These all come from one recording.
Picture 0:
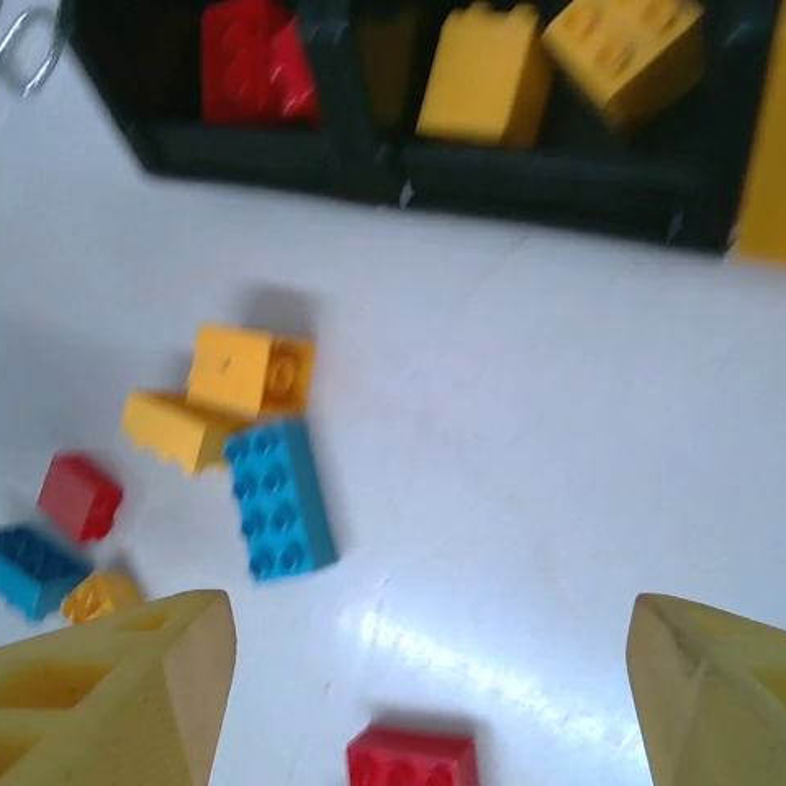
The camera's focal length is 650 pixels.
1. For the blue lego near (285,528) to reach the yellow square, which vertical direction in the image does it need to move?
up
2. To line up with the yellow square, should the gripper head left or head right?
right
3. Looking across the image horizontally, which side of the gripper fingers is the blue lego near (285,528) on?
left
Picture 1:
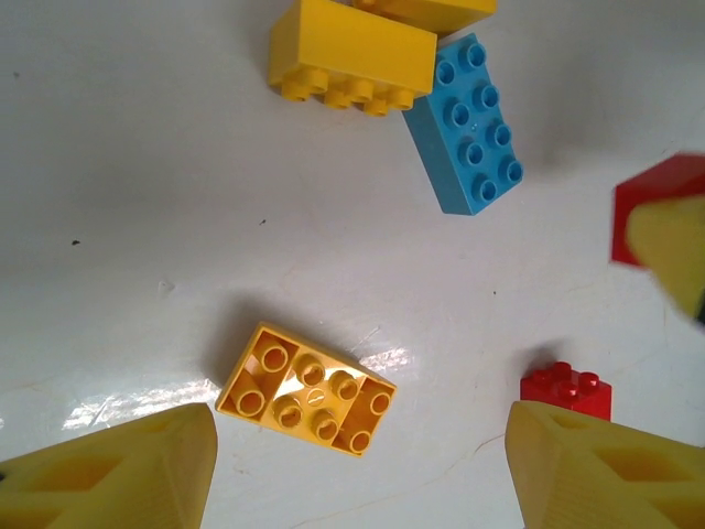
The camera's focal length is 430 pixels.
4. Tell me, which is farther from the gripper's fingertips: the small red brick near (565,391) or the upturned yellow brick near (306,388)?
the small red brick
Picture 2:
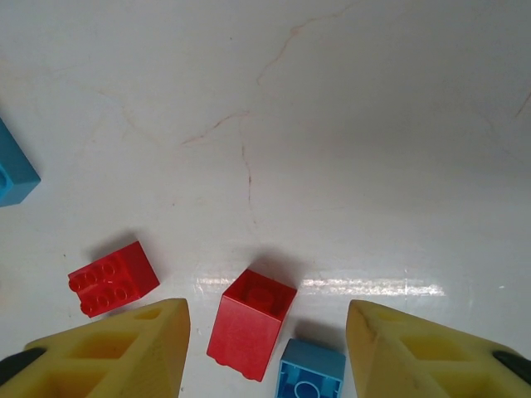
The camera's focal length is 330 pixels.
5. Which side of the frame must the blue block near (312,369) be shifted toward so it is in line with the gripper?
left
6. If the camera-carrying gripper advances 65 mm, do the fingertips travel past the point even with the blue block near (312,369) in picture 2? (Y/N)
Y
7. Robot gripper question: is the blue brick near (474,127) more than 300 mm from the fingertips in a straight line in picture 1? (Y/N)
N
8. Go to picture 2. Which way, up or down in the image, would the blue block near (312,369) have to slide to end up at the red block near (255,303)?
up
